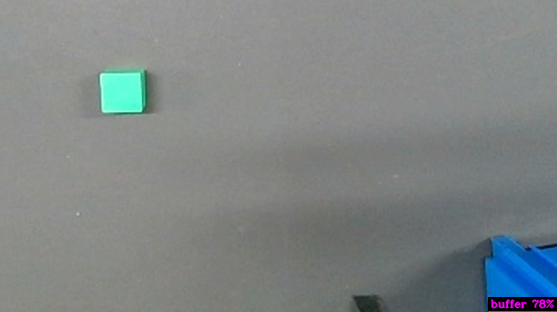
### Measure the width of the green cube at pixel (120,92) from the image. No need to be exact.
0.04m

